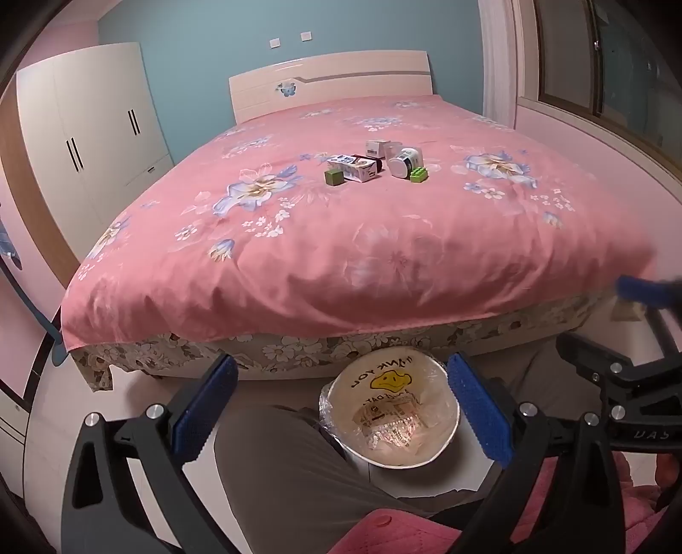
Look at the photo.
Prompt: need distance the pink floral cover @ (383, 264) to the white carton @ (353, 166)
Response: 254 millimeters

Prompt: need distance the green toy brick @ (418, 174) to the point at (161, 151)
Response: 2757 millimeters

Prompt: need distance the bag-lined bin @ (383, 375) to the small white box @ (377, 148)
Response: 558 millimeters

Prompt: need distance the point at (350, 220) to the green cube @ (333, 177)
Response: 170 millimeters

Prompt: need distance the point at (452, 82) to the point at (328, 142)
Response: 1940 millimeters

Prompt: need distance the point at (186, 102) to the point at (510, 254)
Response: 2836 millimeters

